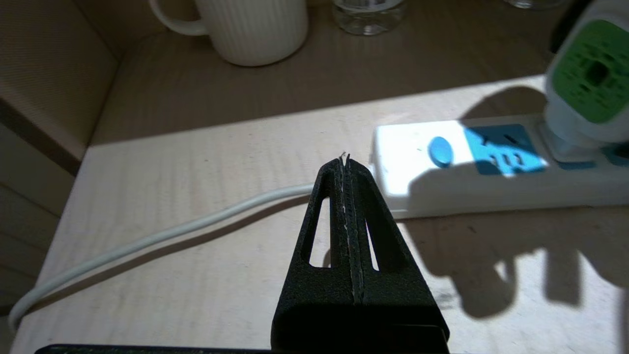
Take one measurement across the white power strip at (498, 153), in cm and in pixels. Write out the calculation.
Real size ≈ 5.2 cm
Endpoints: (496, 117), (502, 209)
Apparent size = √((502 - 496)² + (209 - 117)²) = 92 px
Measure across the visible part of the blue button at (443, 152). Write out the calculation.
Real size ≈ 1.3 cm
Endpoints: (428, 152), (452, 152)
Apparent size = 452 - 428 = 24 px
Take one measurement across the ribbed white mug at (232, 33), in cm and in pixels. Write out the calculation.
Real size ≈ 11.1 cm
Endpoints: (179, 33), (306, 33)
Apparent size = 306 - 179 = 127 px
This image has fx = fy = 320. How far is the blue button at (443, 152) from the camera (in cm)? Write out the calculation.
Distance from the camera = focal length · real size / apparent size = 320 · 1.3 / 24 = 17.3 cm
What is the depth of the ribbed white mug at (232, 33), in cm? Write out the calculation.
Distance from the camera = focal length · real size / apparent size = 320 · 11.1 / 127 = 28.0 cm
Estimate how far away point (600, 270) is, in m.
0.16
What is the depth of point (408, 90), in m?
0.25
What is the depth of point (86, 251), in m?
0.20
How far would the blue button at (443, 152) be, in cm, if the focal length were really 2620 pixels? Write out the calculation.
Distance from the camera = focal length · real size / apparent size = 2620 · 1.3 / 24 = 141.9 cm
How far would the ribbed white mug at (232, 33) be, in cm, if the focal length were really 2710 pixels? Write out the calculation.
Distance from the camera = focal length · real size / apparent size = 2710 · 11.1 / 127 = 236.9 cm
